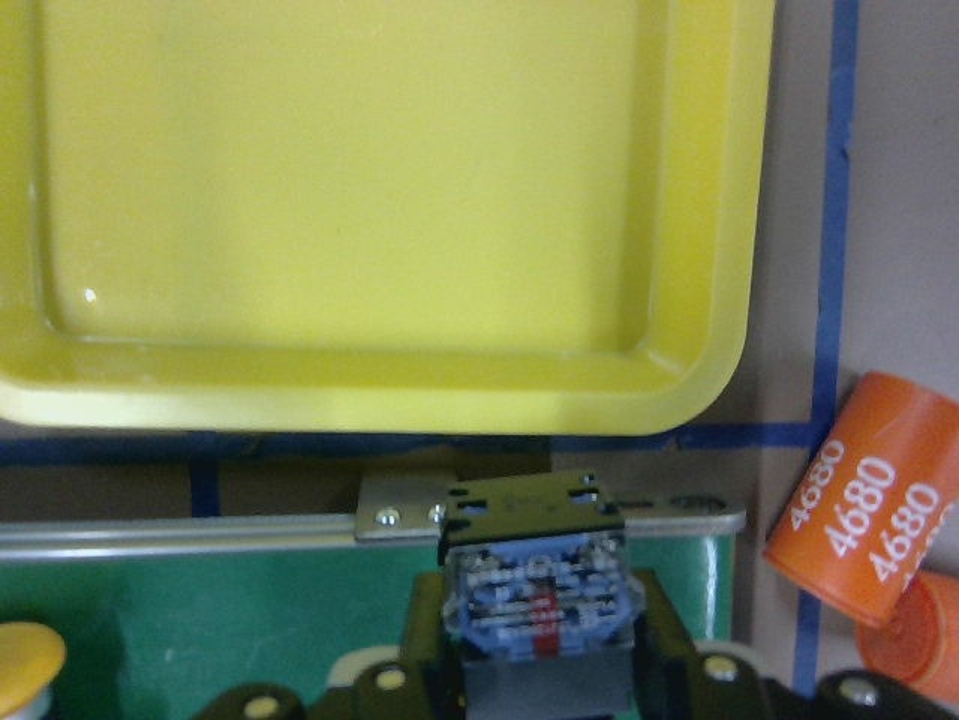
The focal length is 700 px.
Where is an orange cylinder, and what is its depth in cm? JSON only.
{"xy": [850, 539], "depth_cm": 24.4}
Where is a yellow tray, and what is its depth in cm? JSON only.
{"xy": [417, 216], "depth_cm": 24.8}
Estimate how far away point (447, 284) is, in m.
0.25
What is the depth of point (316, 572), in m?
0.19
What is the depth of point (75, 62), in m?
0.23
